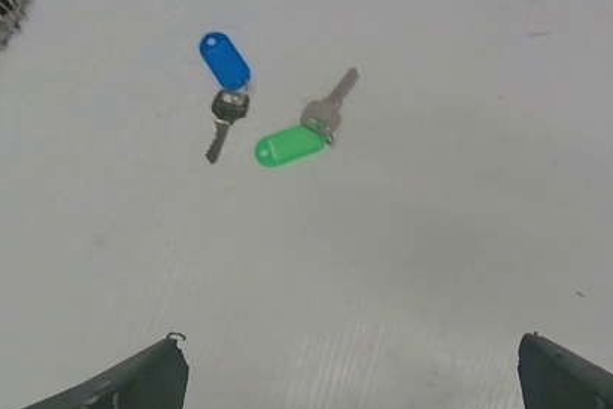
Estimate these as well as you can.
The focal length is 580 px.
If you pan a magnifier downward starting at the photo's top edge, which of the green-tagged key @ (297, 142) or the blue-tagged key @ (217, 48) does it pass over first? the blue-tagged key
Looking from the bottom of the picture upward, is the blue-tagged key @ (217, 48) seen earlier than the green-tagged key @ (297, 142)? no
